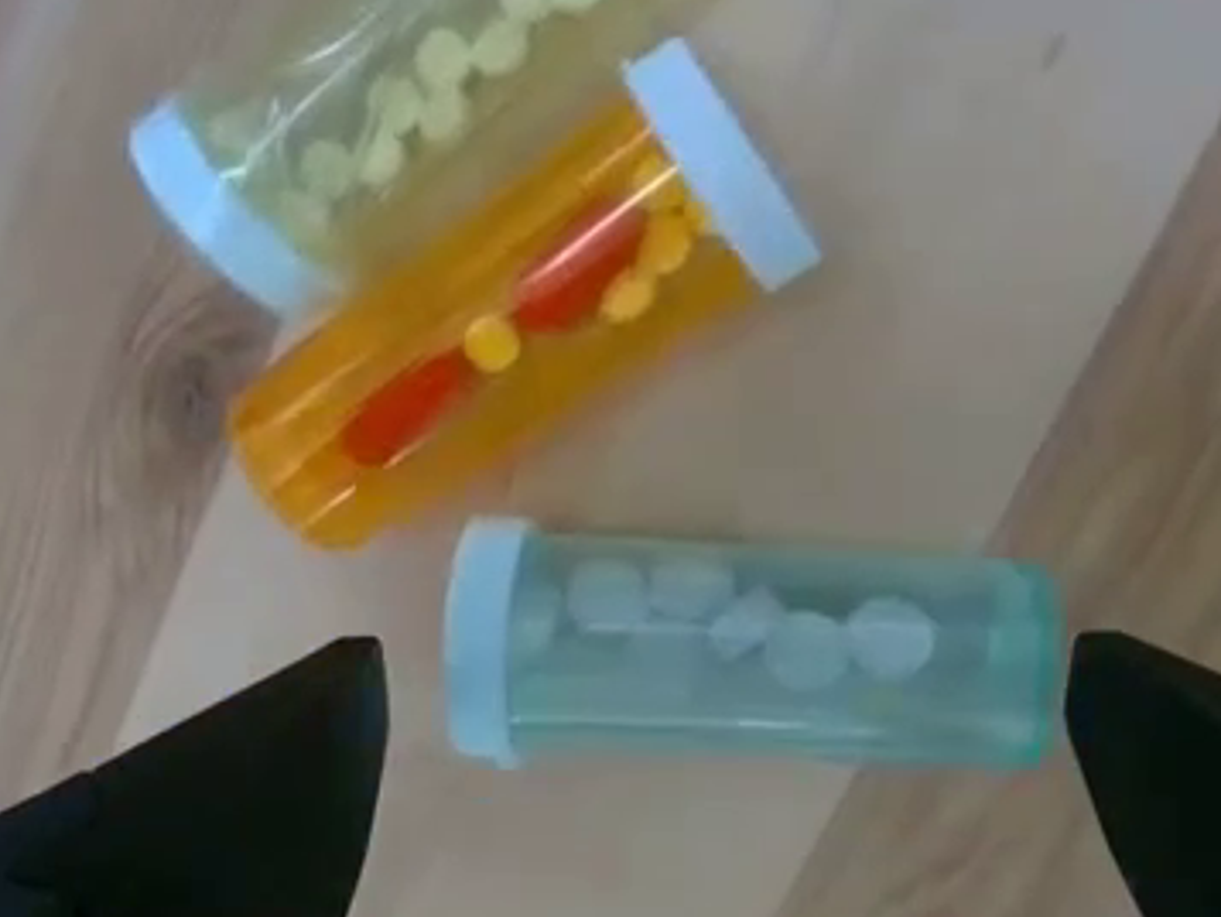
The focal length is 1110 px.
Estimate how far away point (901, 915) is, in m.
0.138
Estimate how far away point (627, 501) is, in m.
0.134
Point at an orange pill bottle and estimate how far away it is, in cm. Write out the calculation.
Pixel: (641, 237)
Edge pixels: (247, 474), (751, 145)
Span in the image = √((751 - 247)² + (474 - 145)²) = 602 px
True span ≈ 6.3 cm
Depth = focal length · true span / span in the image = 1110 · 6.3 / 602 = 11.6 cm
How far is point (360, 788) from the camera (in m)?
0.099
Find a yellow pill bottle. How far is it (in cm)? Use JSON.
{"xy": [336, 141], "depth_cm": 11.0}
